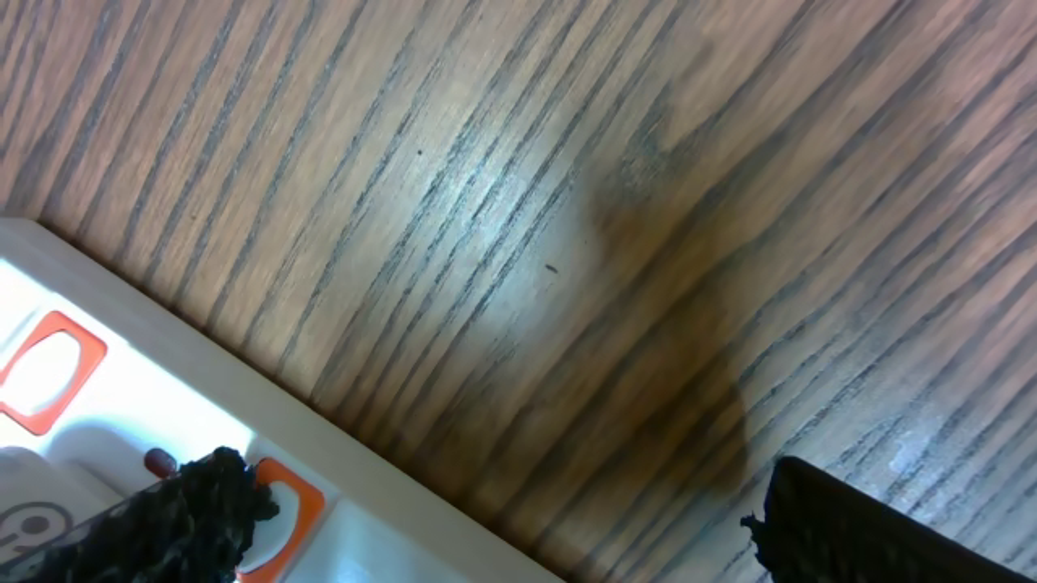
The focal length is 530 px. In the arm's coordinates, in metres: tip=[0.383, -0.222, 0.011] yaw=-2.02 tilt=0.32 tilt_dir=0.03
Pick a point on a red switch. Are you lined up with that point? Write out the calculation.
Red switch: at (290, 496)
Where the gripper would land: (527, 438)
Error right in the image ≈ -0.043 m
Error up in the image ≈ -0.007 m
Image right, in the arm's axes = (cos(yaw), sin(yaw)) = (cos(-2.02), sin(-2.02)) = (-0.434, -0.901)
Image up, in the arm's axes = (-sin(yaw), cos(yaw)) = (0.901, -0.434)
Move = error right × image right + error up × image up = -0.043 × (-0.434, -0.901) + (-0.007) × (0.901, -0.434) = (0.012, 0.042) m
Target = tip + move = (0.383, -0.222) + (0.012, 0.042) = (0.395, -0.180) m
Distance to move = √(0.012² + 0.042²) = 0.044 m
Lined up (within 0.02 m)? 0.044 ≥ 0.02, so no
